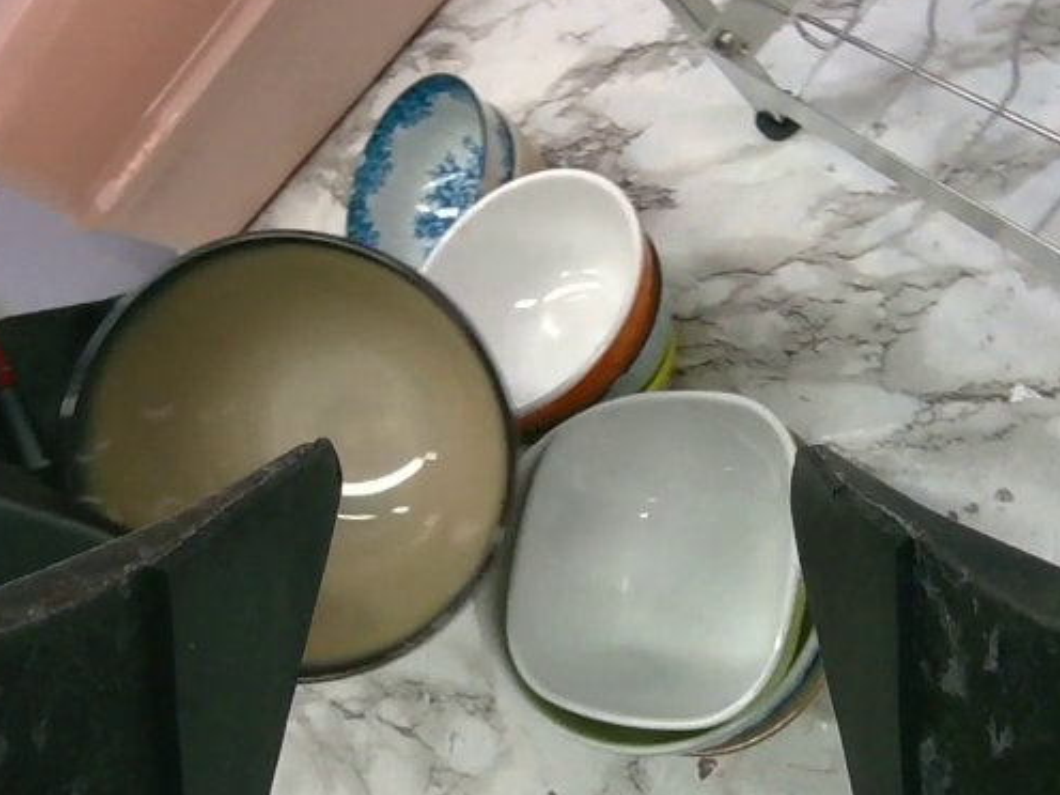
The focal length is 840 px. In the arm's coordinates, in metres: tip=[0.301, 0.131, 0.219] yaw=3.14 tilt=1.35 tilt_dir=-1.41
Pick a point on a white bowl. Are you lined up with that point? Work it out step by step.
White bowl: pixel (655, 575)
Where the gripper would land if it went straight down: (921, 596)
Error right in the image ≈ -0.074 m
Error up in the image ≈ 0.008 m
Image right, in the arm's axes = (cos(yaw), sin(yaw)) = (cos(3.14), sin(3.14)) = (-1.000, 0.002)
Image up, in the arm's axes = (-sin(yaw), cos(yaw)) = (-0.002, -1.000)
Move = error right × image right + error up × image up = -0.074 × (-1.000, 0.002) + 0.008 × (-0.002, -1.000) = (0.074, -0.008) m
Target = tip + move = (0.301, 0.131) + (0.074, -0.008) = (0.375, 0.123) m
Distance to move = √(0.074² + (-0.008)²) = 0.074 m
Lined up (within 0.02 m)? 0.074 ≥ 0.02, so no
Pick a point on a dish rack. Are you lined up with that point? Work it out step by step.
Dish rack: pixel (1016, 20)
Where the gripper would land if it went straight down: (921, 596)
Error right in the image ≈ 0.081 m
Error up in the image ≈ 0.221 m
Image right, in the arm's axes = (cos(yaw), sin(yaw)) = (cos(3.14), sin(3.14)) = (-1.000, 0.002)
Image up, in the arm's axes = (-sin(yaw), cos(yaw)) = (-0.002, -1.000)
Move = error right × image right + error up × image up = 0.081 × (-1.000, 0.002) + 0.221 × (-0.002, -1.000) = (-0.081, -0.221) m
Target = tip + move = (0.301, 0.131) + (-0.081, -0.221) = (0.220, -0.090) m
Distance to move = √((-0.081)² + (-0.221)²) = 0.235 m
Lined up (within 0.02 m)? 0.235 ≥ 0.02, so no
